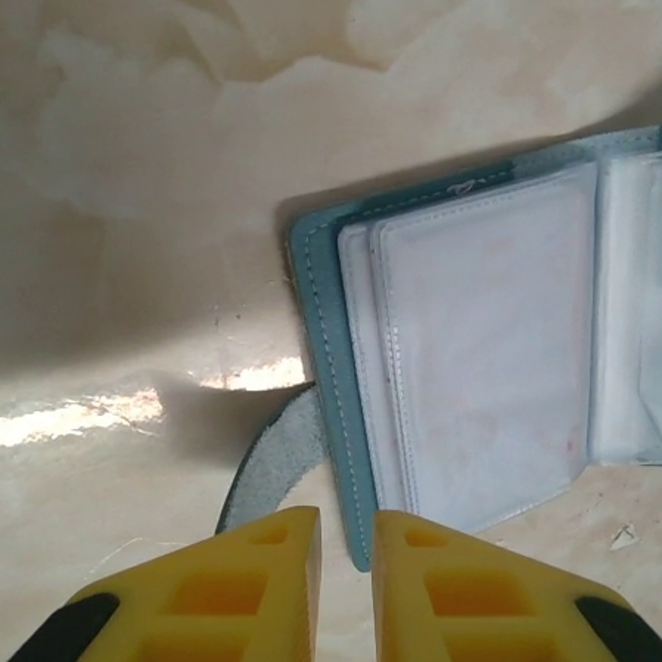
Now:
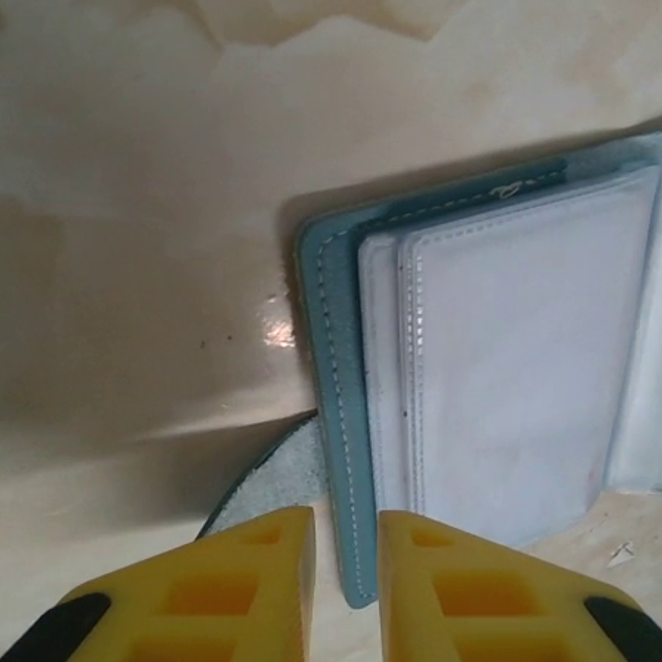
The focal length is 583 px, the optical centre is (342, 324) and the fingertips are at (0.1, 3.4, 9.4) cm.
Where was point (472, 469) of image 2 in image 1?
[455, 435]
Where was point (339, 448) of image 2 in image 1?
[335, 414]
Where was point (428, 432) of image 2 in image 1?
[411, 399]
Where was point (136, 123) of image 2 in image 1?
[158, 145]
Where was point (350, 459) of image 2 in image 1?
[345, 423]
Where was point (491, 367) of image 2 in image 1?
[461, 339]
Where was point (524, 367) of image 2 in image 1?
[492, 340]
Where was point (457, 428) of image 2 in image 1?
[437, 395]
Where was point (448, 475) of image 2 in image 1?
[433, 439]
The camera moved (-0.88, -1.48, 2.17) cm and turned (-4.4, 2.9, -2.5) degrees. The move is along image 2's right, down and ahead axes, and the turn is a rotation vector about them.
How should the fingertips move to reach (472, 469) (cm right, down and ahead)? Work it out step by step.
In image 1: (455, 435)
Lens distortion: small
Without the rotation = (455, 435) rotated by (4.4, -2.9, 2.5) degrees = (420, 393)
Parallax in y = 393 − 469 = -76 px
Pixels from centre = 393 − 324 = 69 px
Depth = (focal length × move down − pixels from centre × move ahead) ÷ parallax = (583 × (-1.48) − 69 × 2.17) ÷ (-76) = (-862.84 − 149.73) ÷ (-76) = -1012.57 ÷ (-76) = 13.3 cm
Right of the camera = (x − centre x) × depth ÷ focal length = (472 − 342) × 13.3 ÷ 583 = 3.0 cm
Down from the camera = (y − centre y) × depth ÷ focal length = (469 − 324) × 13.3 ÷ 583 = 3.3 cm
From the fingertips = (right, down, depth) − fingertips = (3.0, 3.3, 13.3) − (0.1, 3.4, 9.4) = (2.9, -0.1, 3.9) cm
Between the fingers? no
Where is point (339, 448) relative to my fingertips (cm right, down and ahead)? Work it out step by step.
In image 1: (335, 414)
Lens distortion: small
Without the rotation = (335, 414) rotated by (4.4, -2.9, 2.5) degrees = (303, 368)
Parallax in y = 368 − 448 = -80 px
Pixels from centre = 368 − 324 = 44 px
Depth = (focal length × move down − pixels from centre × move ahead) ÷ parallax = (583 × (-1.48) − 44 × 2.17) ÷ (-80) = (-862.84 − 95.48) ÷ (-80) = -958.32 ÷ (-80) = 12.0 cm
Right of the camera = (x − centre x) × depth ÷ focal length = (339 − 342) × 12.0 ÷ 583 = -0.1 cm
Down from the camera = (y − centre y) × depth ÷ focal length = (448 − 324) × 12.0 ÷ 583 = 2.6 cm
From the fingertips = (right, down, depth) − fingertips = (-0.1, 2.6, 12.0) − (0.1, 3.4, 9.4) = (-0.2, -0.8, 2.6) cm
Between the fingers? no
